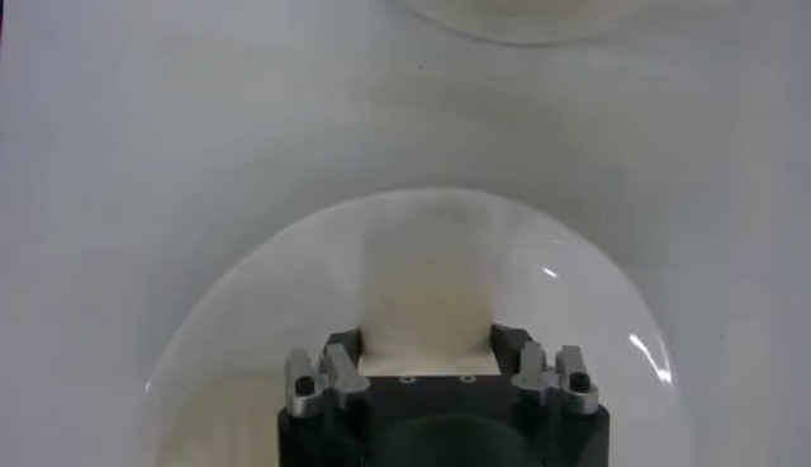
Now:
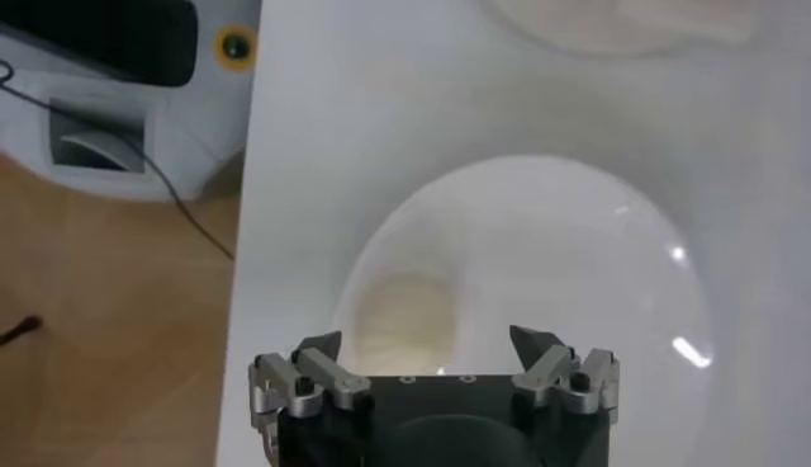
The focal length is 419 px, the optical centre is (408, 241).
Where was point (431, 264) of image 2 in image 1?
[286, 351]
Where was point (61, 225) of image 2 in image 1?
out of view
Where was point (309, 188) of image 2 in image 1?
[100, 246]
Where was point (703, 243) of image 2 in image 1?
[672, 291]
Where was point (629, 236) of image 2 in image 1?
[571, 294]
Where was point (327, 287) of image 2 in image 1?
[136, 391]
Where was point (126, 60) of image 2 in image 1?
out of view
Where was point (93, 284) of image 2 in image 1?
out of view
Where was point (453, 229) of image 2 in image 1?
[314, 299]
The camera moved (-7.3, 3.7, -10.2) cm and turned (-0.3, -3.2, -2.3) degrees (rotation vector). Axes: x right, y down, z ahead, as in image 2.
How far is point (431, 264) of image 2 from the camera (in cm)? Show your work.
Match in image 1: (286, 351)
Lens distortion: small
With the camera's turn undone = (286, 351) rotated by (0.3, 3.2, 2.3) degrees = (307, 343)
Shift in x = 307 - 431 = -124 px
Pixels from centre = 307 - 408 = -101 px
Depth = (focal length * move right - pixels from centre * move ahead) / shift = (419 * (-7.3) - (-101) * (-10.2)) / (-124) = (-3058.7 - 1030.2) / (-124) = -4088.9 / (-124) = 33.0 cm
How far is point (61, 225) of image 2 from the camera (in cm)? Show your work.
Match in image 1: out of view, so can't triangulate
Estimated depth ~ 100.4 cm
